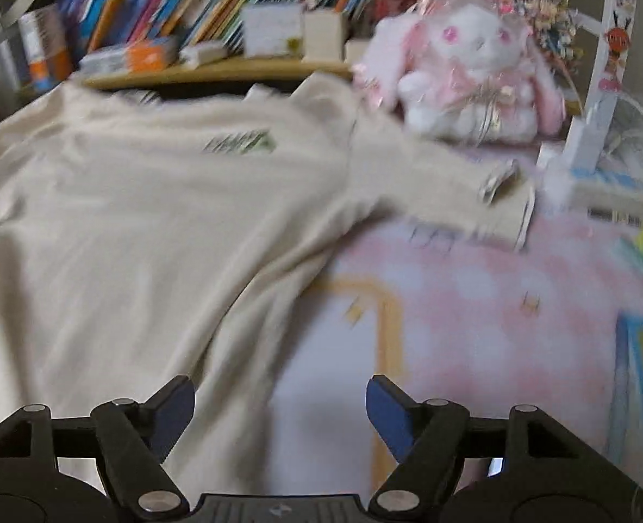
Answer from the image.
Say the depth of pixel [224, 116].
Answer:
43.1 cm
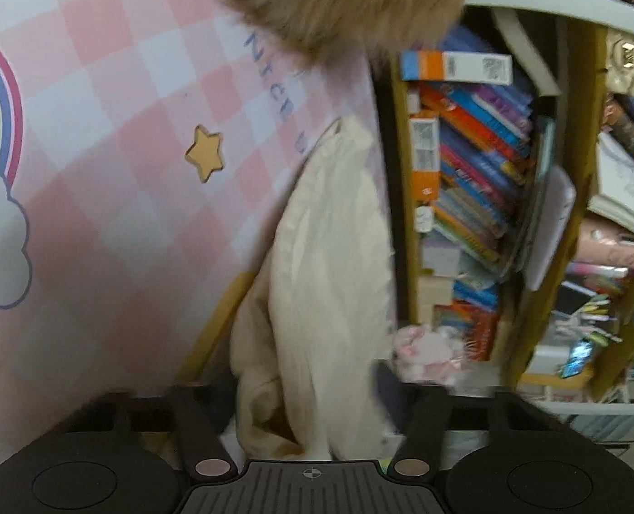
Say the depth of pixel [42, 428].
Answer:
6.2 cm
